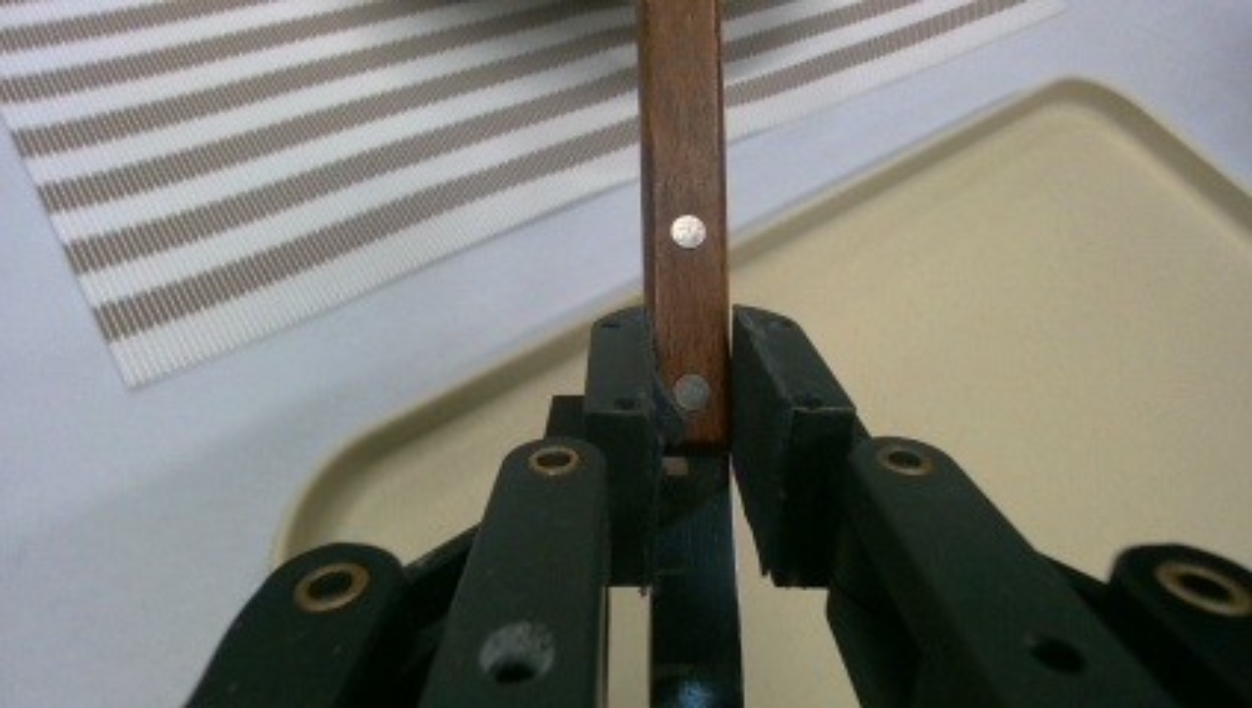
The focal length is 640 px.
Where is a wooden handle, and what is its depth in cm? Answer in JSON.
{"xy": [680, 275], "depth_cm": 10.0}
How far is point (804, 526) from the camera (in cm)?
7.9
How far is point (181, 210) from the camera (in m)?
0.181
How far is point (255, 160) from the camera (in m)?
0.194
